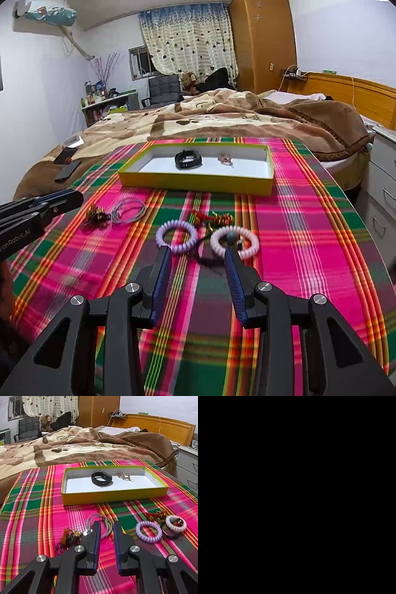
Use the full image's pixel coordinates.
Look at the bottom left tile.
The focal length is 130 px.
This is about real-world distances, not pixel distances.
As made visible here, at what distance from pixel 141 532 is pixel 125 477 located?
0.745 ft

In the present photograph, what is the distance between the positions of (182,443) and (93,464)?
1.151 meters

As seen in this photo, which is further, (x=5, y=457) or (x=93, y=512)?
(x=5, y=457)

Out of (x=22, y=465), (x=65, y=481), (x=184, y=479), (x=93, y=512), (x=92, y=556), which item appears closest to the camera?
(x=92, y=556)

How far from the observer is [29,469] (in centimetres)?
44.7

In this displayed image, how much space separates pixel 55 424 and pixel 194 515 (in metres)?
2.580

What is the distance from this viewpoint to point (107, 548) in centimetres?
19.3

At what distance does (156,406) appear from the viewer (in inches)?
48.94

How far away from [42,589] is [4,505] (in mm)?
312

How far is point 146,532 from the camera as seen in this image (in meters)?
0.219

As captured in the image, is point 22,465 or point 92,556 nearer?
point 92,556

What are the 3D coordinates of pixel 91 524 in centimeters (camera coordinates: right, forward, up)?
(-1.4, 23.5, -5.7)

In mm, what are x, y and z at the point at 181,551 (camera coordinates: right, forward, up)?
(148, 173, -106)

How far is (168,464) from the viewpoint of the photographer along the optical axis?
860 millimetres

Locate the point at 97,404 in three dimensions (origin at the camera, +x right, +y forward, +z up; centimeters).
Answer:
(-5.4, 170.5, 152.4)

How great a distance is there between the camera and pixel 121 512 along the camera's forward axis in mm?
265

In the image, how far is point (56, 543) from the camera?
193mm

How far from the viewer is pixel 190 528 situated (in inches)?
8.56

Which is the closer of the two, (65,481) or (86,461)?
(65,481)

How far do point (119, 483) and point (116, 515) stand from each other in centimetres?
13.7

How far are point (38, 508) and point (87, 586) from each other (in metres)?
0.200

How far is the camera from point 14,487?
0.336 m

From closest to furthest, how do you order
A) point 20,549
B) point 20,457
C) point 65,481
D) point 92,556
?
point 92,556 → point 20,549 → point 65,481 → point 20,457
